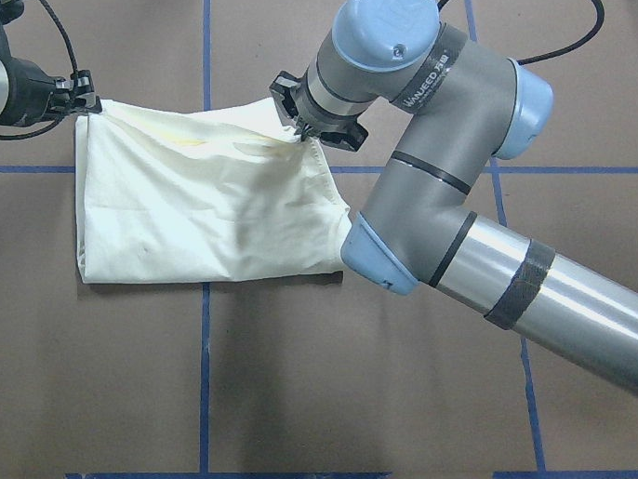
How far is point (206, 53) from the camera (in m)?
0.972
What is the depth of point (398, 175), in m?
0.561
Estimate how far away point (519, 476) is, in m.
0.760
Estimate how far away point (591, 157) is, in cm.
90.8
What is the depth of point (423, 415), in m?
0.787
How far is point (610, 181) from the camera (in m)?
0.899
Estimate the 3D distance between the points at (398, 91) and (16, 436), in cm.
57.2
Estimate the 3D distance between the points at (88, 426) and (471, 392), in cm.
46.4
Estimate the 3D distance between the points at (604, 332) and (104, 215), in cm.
55.9
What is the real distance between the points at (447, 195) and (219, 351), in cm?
36.8
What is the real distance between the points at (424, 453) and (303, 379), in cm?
16.3
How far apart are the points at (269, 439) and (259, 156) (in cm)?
35.6
